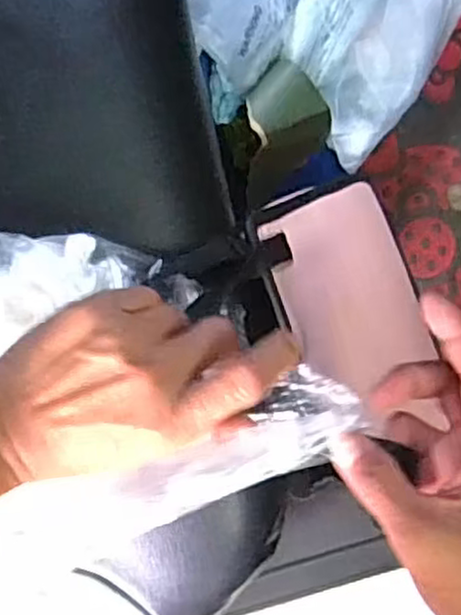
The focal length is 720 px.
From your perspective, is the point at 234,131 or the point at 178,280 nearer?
the point at 178,280

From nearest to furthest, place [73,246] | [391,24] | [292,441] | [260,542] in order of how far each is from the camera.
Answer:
[292,441], [73,246], [260,542], [391,24]

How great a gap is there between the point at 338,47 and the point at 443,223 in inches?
9.94

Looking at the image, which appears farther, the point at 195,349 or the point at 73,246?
the point at 73,246

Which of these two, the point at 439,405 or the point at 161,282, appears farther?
the point at 161,282

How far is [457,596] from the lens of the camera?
0.34 meters

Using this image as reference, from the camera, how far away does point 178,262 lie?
45.7 centimetres

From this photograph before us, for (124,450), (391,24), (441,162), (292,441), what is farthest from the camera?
(441,162)

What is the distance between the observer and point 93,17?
44.2cm

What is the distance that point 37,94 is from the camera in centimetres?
44.8

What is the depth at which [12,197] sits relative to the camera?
1.500 feet

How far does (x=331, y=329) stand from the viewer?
557mm

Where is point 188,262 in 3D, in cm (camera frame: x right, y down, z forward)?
(-2.7, -2.9, 46.1)

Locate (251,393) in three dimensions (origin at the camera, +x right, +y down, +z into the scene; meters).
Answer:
(0.010, 0.039, 0.330)

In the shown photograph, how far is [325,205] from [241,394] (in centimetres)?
29.2

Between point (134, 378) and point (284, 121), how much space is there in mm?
417

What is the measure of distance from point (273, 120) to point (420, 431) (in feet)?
1.24

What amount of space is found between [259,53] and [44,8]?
10.60 inches

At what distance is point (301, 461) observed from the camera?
37.1 cm

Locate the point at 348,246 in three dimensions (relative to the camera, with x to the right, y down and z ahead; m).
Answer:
(0.096, -0.050, 0.594)

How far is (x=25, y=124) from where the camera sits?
452 mm

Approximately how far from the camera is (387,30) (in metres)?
0.71

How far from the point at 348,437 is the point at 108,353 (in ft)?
0.43
